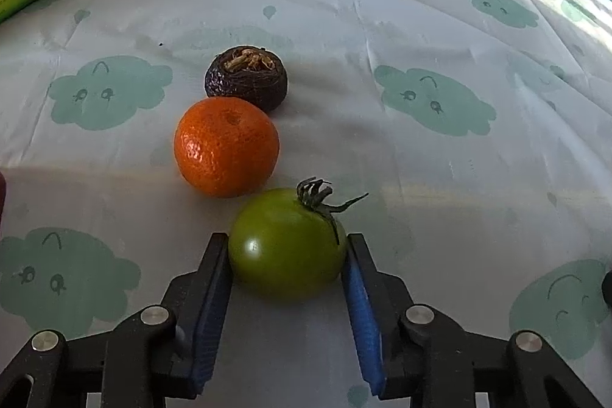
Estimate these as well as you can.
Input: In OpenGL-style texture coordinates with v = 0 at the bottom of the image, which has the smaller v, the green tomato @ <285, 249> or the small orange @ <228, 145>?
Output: The green tomato.
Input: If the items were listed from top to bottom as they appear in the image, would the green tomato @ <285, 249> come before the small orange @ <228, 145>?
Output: No.
